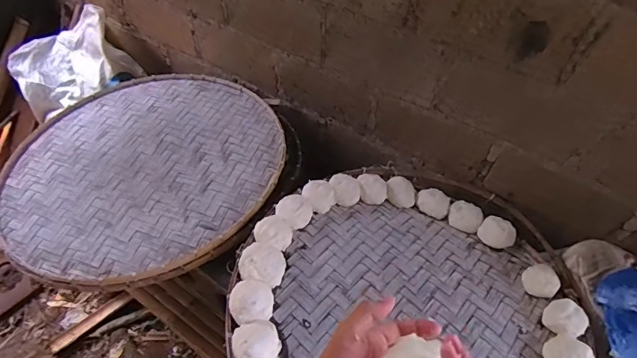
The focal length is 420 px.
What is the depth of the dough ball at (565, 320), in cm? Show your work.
Endpoints: (540, 319), (588, 319)
Actual span: about 9.6 cm
Span in the image = 588 - 540 = 48 px
Distance from the camera = focal length * actual span / span in the image = 420 * 9.6 / 48 = 84.0 cm
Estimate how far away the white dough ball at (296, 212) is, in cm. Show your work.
Endpoints: (281, 199), (309, 222)
Actual span: about 8.5 cm
Span in the image = sqrt((309 - 281)^2 + (222 - 199)^2) = 36 px
Distance from the camera = focal length * actual span / span in the image = 420 * 8.5 / 36 = 99.2 cm
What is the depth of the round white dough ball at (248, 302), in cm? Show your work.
Endpoints: (228, 302), (274, 302)
Actual span: about 9.2 cm
Span in the image = 274 - 228 = 46 px
Distance from the camera = focal length * actual span / span in the image = 420 * 9.2 / 46 = 84.0 cm
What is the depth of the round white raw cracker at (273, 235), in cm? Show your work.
Endpoints: (254, 226), (292, 240)
Actual span: about 8.9 cm
Span in the image = sqrt((292 - 254)^2 + (240 - 226)^2) = 40 px
Distance from the camera = focal length * actual span / span in the image = 420 * 8.9 / 40 = 93.5 cm
